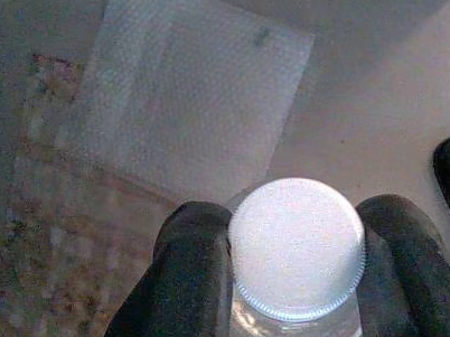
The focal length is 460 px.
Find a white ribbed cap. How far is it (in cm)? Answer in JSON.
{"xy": [297, 236], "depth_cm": 9.1}
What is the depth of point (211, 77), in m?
0.658
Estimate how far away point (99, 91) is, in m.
0.713
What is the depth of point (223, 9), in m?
0.633
